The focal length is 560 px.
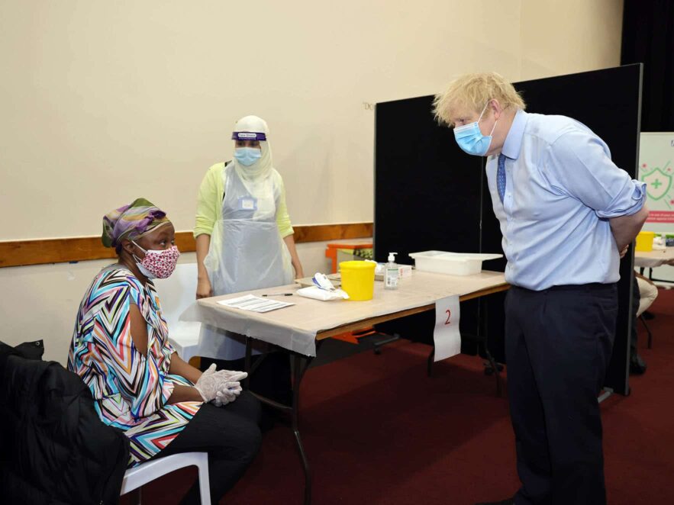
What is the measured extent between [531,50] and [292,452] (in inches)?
229

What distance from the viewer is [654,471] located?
7.58 ft

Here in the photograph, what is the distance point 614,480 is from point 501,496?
0.50 m

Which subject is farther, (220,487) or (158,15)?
(158,15)

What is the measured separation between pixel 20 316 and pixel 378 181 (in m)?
2.38

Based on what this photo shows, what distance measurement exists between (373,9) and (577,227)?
139 inches

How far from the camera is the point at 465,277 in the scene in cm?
282

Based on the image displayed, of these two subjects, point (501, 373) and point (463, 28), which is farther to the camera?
point (463, 28)

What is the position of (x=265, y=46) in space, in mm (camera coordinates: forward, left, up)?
(3796, 487, 1397)

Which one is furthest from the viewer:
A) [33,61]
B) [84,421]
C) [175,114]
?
[175,114]

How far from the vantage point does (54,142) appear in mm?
2909

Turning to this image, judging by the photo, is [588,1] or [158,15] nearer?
[158,15]

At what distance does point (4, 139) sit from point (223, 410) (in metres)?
1.96

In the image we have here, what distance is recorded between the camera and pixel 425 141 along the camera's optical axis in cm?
366

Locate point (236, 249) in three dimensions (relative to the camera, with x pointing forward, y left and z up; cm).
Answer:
(265, 48, 1)

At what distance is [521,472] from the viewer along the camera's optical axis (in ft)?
6.17

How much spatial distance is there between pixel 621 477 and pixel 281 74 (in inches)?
124

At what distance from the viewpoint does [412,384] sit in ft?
11.1

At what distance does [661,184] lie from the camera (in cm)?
681

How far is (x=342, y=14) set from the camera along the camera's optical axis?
4.28 meters

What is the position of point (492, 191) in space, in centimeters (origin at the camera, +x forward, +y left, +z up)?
(183, -52, 20)

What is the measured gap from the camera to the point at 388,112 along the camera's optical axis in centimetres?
386

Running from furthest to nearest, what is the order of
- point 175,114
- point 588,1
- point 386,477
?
point 588,1, point 175,114, point 386,477
